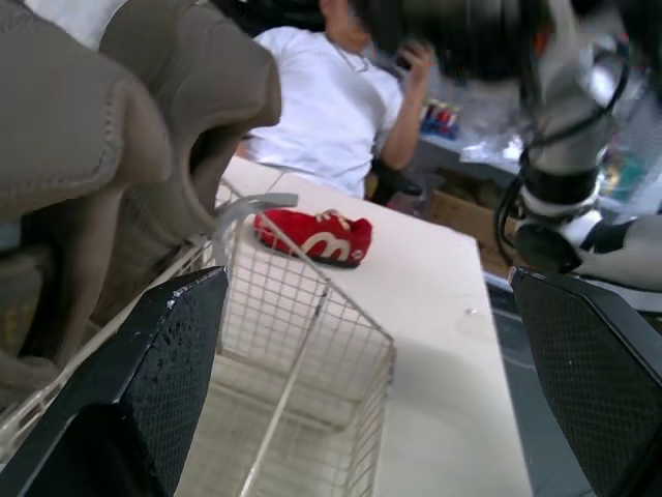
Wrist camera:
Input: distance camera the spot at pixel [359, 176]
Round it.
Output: 109 centimetres
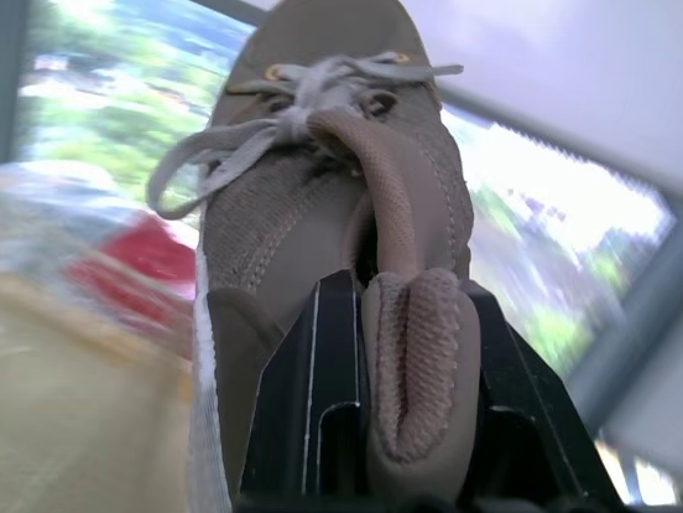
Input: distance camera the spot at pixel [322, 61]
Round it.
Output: 15 centimetres
